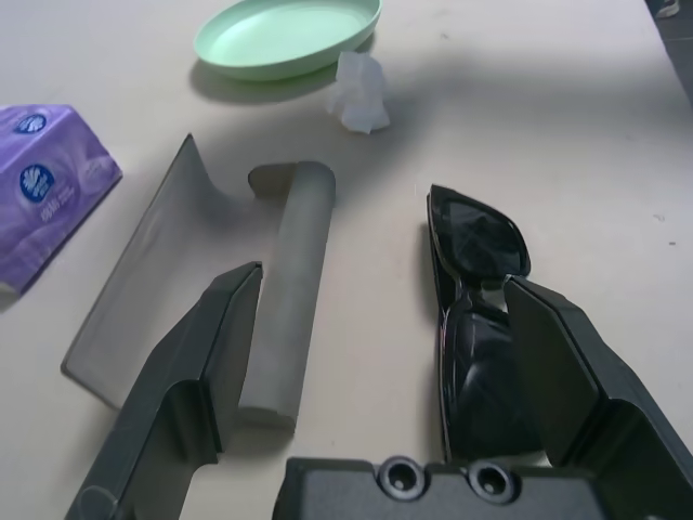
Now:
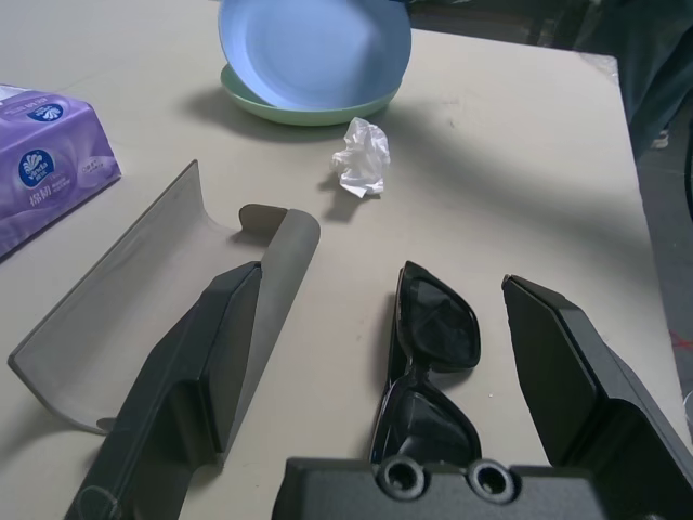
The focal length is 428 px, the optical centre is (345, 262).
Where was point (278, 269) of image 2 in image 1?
[301, 225]
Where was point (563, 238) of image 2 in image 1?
[594, 124]
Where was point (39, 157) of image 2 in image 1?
[37, 172]
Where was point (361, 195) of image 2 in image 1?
[367, 132]
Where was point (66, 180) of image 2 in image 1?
[70, 189]
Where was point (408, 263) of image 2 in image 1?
[434, 188]
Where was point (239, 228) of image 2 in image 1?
[251, 194]
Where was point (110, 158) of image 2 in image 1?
[107, 158]
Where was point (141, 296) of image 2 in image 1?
[172, 283]
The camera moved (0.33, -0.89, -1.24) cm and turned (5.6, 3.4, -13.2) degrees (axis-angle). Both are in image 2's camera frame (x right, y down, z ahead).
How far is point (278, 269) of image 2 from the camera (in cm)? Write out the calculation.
Same point in image 1: (301, 225)
Lens distortion: small
Corrected for the turn = (301, 225) rotated by (-5.6, -3.4, 13.2) degrees = (280, 254)
Disparity in y = 254 - 269 = -15 px
Pixels from centre = 254 - 262 = -8 px
Depth = (focal length * move down - pixels from centre * move ahead) / disparity = (428 * (-0.89) - (-8) * (-1.24)) / (-15) = (-380.92 - 9.92) / (-15) = -390.84 / (-15) = 26.1 cm
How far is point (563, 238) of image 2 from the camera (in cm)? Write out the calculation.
Same point in image 1: (594, 124)
Lens distortion: small
Corrected for the turn = (594, 124) rotated by (-5.6, -3.4, 13.2) degrees = (576, 226)
Disparity in x = 576 - 563 = 13 px
Pixels from centre = 576 - 345 = 231 px
Depth = (focal length * move right - pixels from centre * move ahead) / disparity = (428 * 0.33 - 231 * (-1.24)) / 13 = (141.24 - (-286.44)) / 13 = 427.68 / 13 = 32.9 cm
